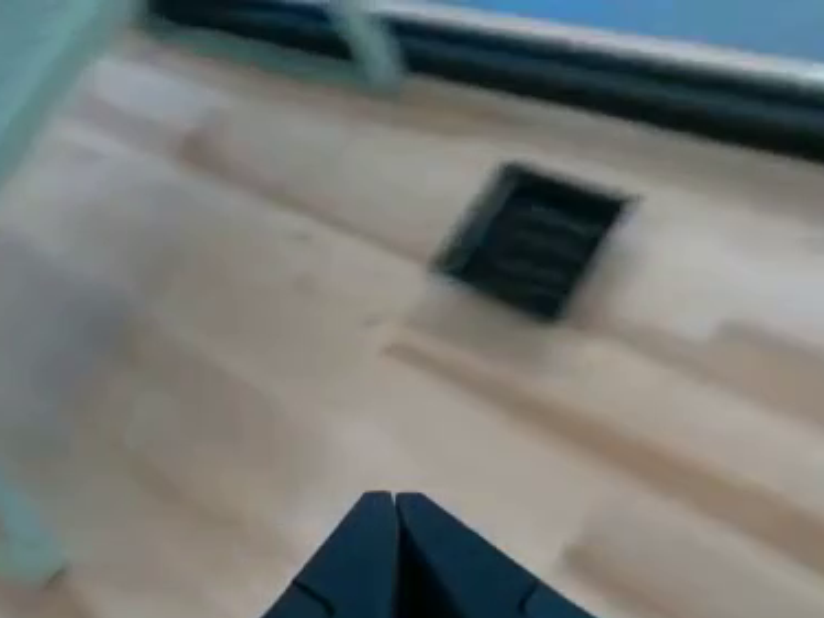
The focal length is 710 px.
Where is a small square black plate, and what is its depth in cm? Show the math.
Location: (524, 249)
Edge pixels: (493, 299), (562, 181)
Size in the image = sqrt((562 - 493)^2 + (299 - 181)^2) = 137 px
True size ≈ 5.7 cm
Depth = focal length * true size / size in the image = 710 * 5.7 / 137 = 29.5 cm
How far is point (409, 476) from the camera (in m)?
0.296
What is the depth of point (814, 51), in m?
0.285
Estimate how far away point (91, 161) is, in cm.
48.2
